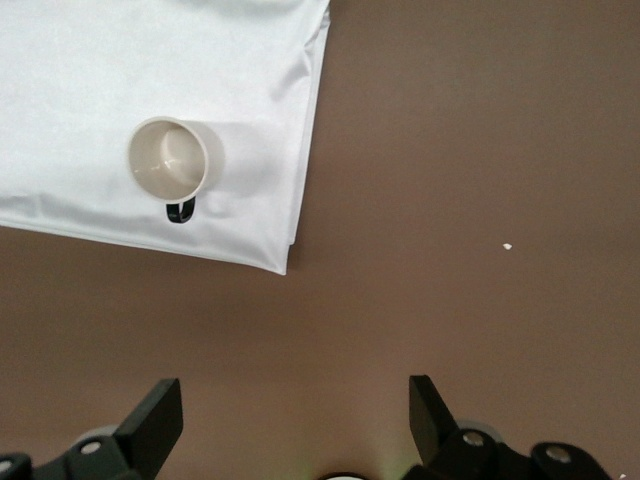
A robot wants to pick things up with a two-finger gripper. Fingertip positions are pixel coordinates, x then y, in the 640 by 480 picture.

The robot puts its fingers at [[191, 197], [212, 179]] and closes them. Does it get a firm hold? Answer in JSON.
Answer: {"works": false, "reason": "too_narrow"}

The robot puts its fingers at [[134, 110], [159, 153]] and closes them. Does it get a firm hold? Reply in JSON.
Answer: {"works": true}

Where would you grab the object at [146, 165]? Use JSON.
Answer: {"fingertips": [[126, 125], [165, 144]]}

